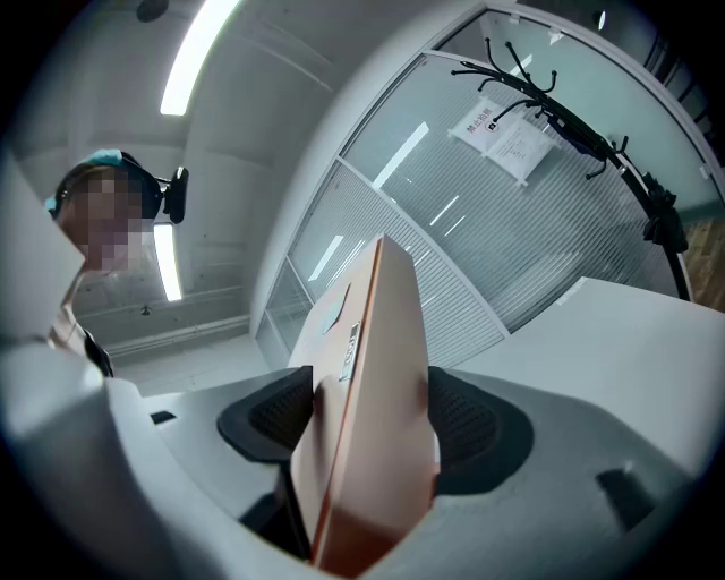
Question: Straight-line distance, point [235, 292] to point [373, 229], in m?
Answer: approximately 2.991 meters

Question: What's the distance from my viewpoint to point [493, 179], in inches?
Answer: approximately 24.9 inches

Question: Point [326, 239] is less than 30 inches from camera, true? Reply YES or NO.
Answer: NO

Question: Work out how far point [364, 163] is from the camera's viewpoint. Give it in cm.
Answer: approximately 105.2 centimeters

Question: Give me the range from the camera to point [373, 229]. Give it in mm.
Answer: approximately 1085 millimeters

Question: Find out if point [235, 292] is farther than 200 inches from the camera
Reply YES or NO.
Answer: NO

